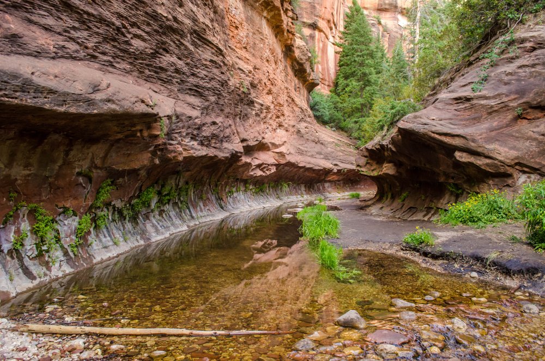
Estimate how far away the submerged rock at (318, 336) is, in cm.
385.4
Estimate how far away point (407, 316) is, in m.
4.273
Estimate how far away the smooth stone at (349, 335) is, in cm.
382.2
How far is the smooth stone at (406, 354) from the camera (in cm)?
337.7
